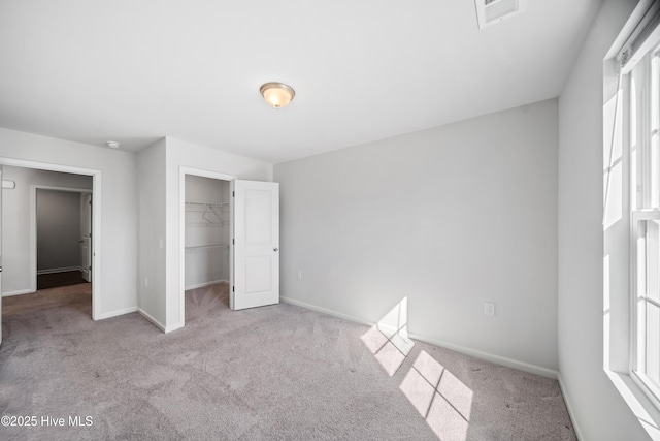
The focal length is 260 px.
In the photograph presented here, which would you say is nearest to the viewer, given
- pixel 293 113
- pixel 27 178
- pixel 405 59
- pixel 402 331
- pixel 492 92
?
pixel 405 59

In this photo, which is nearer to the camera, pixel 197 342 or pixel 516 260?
pixel 516 260

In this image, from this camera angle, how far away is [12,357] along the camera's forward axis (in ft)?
8.07

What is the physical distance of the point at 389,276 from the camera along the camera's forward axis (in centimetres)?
311

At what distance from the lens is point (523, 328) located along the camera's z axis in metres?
2.29

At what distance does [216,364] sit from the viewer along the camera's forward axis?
2.39 m

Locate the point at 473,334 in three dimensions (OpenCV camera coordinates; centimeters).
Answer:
(142, 112, 253)

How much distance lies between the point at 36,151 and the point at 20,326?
216 centimetres

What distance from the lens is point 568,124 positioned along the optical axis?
1.84 metres

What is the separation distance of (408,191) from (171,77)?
7.97 ft

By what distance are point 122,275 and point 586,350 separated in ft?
16.5

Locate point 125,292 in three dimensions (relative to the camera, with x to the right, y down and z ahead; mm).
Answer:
(-2976, 1050, 3729)

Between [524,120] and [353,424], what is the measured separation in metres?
2.79

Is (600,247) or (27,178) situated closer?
(600,247)

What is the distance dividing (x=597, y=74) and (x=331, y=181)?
2.74 metres

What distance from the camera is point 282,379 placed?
2.16 m

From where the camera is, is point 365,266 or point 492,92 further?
point 365,266

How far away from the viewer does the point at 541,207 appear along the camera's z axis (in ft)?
7.24

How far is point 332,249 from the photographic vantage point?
369 centimetres

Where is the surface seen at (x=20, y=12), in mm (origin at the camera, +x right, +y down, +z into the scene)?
(-1566, -1047, 1296)

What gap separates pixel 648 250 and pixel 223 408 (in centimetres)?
256

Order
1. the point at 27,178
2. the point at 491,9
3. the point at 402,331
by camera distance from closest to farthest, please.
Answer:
the point at 491,9 → the point at 402,331 → the point at 27,178

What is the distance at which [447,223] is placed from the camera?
2682mm
